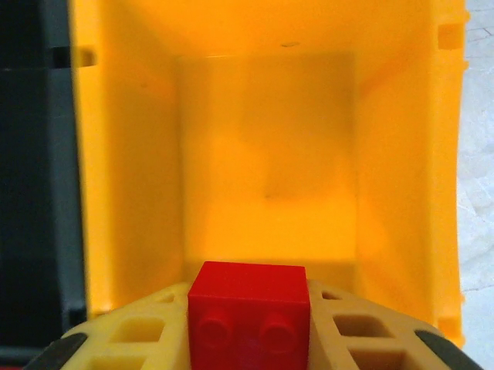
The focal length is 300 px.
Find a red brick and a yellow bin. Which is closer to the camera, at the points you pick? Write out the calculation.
Red brick: pixel (247, 289), depth ≈ 7.3 cm
Yellow bin: pixel (123, 154), depth ≈ 10.9 cm
Depths: 7.3 < 10.9
Closer to the camera: red brick
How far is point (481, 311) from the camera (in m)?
0.17
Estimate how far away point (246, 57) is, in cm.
16.5
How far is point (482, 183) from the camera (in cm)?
16.2
